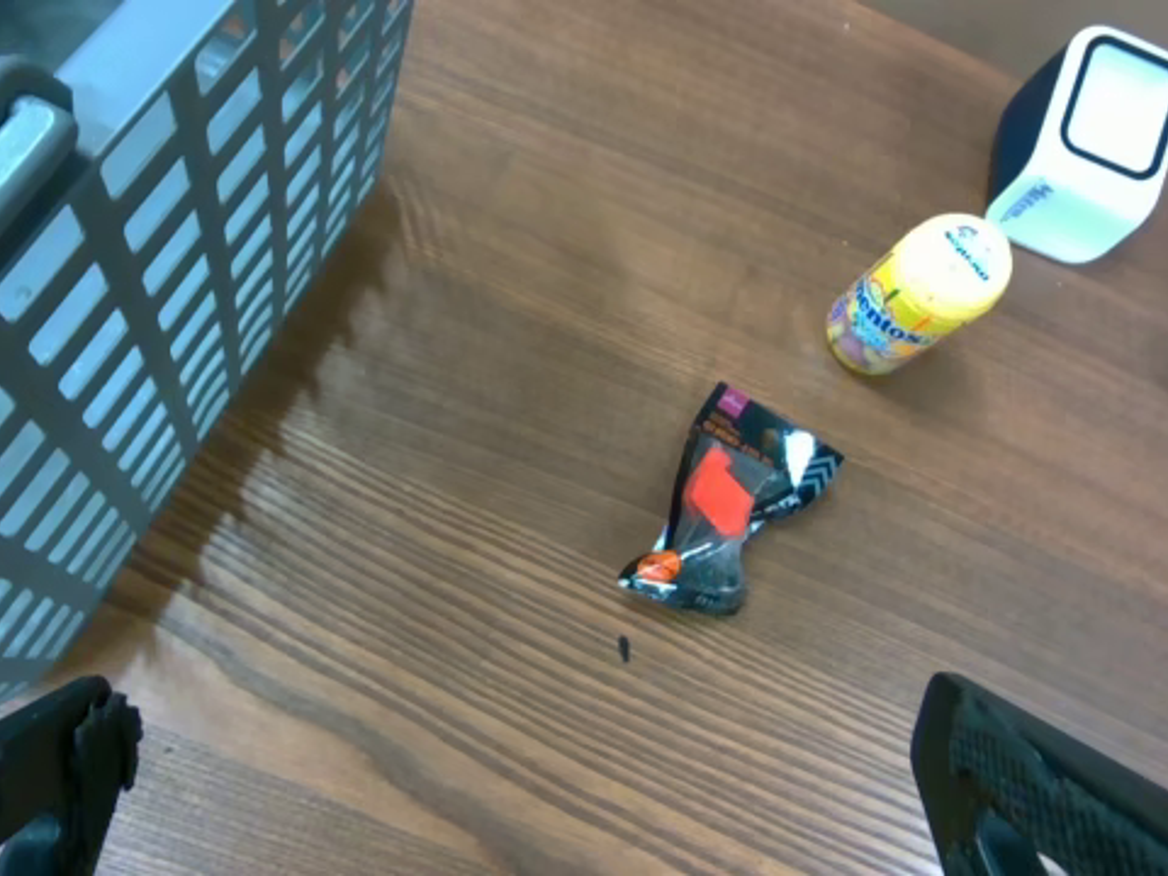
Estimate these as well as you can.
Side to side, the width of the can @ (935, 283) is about 2.1 inches.
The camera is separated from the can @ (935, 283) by 16.0 inches.
